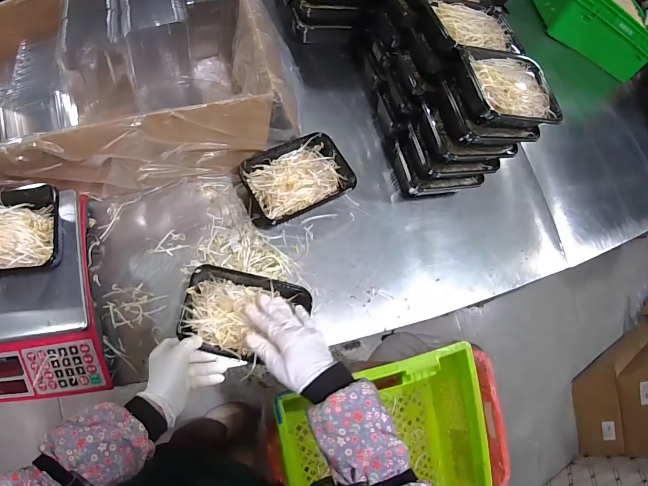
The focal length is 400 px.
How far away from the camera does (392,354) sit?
3.281ft

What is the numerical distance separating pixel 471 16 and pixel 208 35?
1.810ft

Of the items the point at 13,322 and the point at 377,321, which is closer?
the point at 13,322

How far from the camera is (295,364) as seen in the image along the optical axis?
1.510 ft

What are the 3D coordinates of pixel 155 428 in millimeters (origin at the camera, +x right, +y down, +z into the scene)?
(-195, 230, 415)

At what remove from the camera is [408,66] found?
0.648 m

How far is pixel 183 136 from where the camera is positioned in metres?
0.535

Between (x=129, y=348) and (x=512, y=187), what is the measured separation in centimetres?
86.6

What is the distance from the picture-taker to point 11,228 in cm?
40.9

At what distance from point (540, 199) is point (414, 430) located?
621 mm

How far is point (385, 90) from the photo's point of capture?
2.494 ft

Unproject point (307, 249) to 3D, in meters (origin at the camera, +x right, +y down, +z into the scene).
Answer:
(-0.029, 0.010, 0.676)

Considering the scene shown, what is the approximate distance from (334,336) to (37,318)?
455 mm

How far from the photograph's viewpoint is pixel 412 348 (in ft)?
3.242

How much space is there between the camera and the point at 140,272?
0.595 meters

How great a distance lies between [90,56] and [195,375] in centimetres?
67.4

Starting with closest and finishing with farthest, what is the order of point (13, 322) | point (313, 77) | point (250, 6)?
1. point (13, 322)
2. point (250, 6)
3. point (313, 77)

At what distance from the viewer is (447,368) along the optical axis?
2.710 feet

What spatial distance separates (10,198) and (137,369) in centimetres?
32.9

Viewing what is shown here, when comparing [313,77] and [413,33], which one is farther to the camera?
[313,77]

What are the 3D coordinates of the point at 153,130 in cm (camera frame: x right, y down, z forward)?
(-23.0, -15.7, 49.4)

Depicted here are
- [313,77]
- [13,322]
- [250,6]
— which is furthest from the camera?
[313,77]

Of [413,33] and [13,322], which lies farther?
[413,33]
